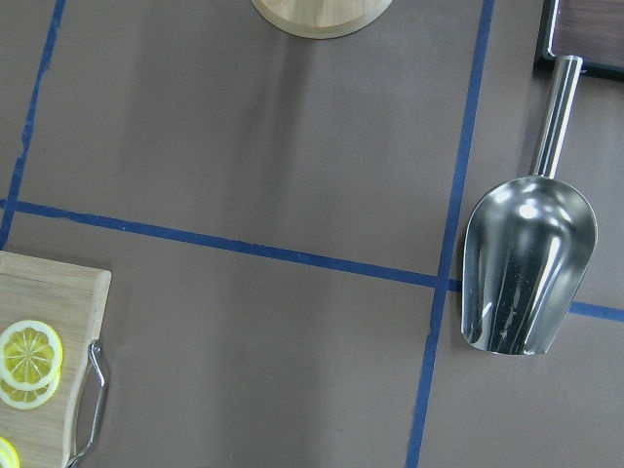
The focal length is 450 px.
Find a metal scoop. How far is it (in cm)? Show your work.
Position in the image: (531, 228)
Edge pixels: (492, 190), (595, 226)
Size in the image = √((595 − 492)² + (226 − 190)²) = 109 px
Real size ≈ 8.0 cm
Distance from the camera = focal length × real size ÷ size in the image = 450 × 8.0 ÷ 109 = 33.0 cm
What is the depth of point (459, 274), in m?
0.39
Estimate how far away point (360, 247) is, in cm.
39.7
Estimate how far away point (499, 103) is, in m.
0.40
